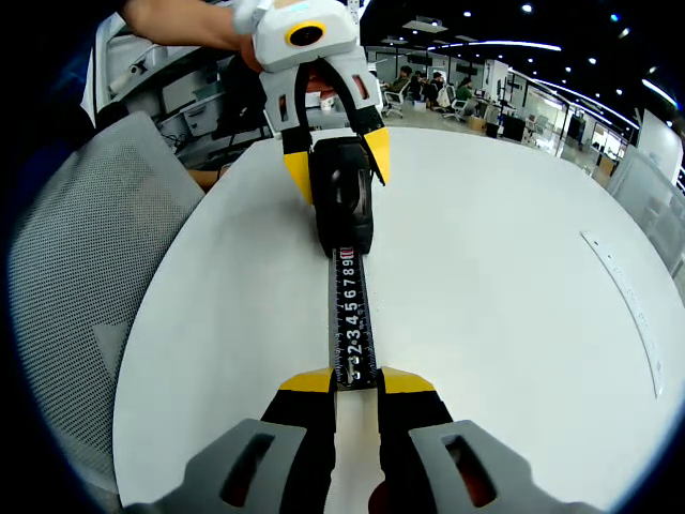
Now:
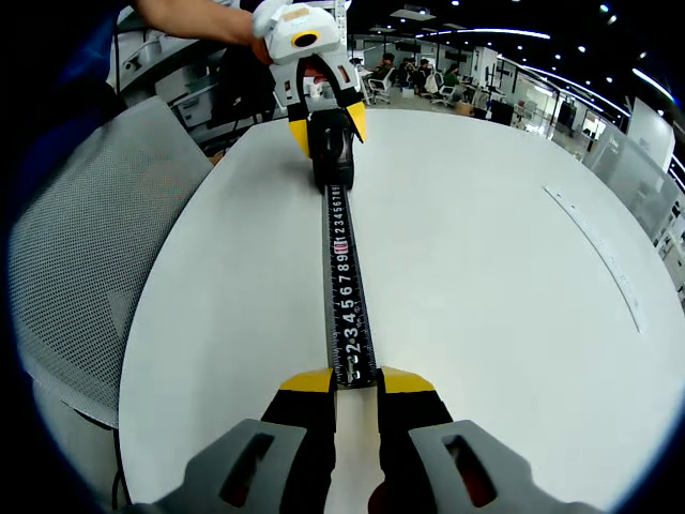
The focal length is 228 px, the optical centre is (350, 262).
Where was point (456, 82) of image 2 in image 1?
[468, 96]
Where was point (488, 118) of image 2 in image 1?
[500, 133]
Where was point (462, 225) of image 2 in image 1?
[507, 308]
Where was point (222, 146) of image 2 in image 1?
[229, 157]
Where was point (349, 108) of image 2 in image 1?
[367, 137]
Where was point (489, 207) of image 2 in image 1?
[534, 274]
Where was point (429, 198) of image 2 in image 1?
[468, 266]
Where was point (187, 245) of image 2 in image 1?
[165, 312]
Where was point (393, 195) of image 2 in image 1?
[423, 262]
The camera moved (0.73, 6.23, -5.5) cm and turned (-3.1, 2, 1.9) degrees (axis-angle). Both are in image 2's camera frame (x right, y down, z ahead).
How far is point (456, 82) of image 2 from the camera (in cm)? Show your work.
Same point in image 1: (468, 96)
Lens distortion: too large to triangulate
Estimated depth: about 326.2 cm
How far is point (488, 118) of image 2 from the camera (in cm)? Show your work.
Same point in image 1: (500, 133)
Lens distortion: too large to triangulate
Estimated depth: about 314.4 cm
